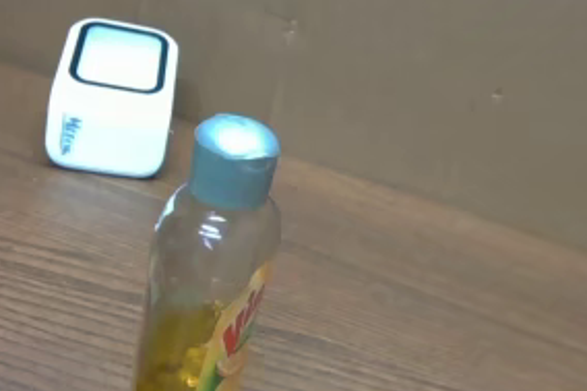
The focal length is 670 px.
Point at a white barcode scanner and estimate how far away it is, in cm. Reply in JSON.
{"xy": [112, 92], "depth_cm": 51.0}
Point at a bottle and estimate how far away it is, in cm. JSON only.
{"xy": [218, 226], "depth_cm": 23.9}
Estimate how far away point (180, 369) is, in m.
0.255
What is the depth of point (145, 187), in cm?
52.4
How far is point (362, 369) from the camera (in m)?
0.395
